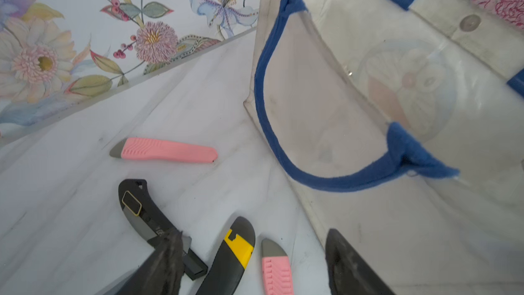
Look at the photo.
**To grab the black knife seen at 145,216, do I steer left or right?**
left

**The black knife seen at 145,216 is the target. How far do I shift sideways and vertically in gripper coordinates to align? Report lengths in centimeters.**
left by 13.9 cm / down by 13.2 cm

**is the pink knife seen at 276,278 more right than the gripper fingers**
yes

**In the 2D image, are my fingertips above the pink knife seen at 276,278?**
yes

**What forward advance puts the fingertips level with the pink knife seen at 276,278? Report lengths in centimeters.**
8.3 cm

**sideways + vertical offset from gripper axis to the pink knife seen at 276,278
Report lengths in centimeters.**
right by 2.5 cm / down by 17.9 cm

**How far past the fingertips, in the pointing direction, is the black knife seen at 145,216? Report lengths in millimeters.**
127 mm

